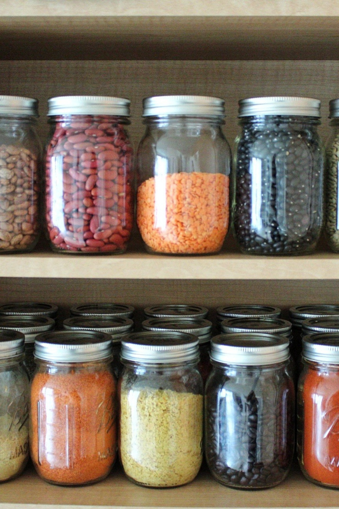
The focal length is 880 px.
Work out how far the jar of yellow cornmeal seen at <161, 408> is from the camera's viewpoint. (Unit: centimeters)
That's 75.5 cm.
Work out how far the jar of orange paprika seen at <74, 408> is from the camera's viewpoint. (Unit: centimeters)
That's 75.6 cm.
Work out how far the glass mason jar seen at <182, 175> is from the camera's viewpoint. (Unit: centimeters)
That's 75.8 cm.
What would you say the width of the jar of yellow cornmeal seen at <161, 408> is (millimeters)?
roughly 72 mm
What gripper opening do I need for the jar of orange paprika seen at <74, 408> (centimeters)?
About 7.3 cm, judging by the image.
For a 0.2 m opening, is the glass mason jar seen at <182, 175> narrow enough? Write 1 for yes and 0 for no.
1
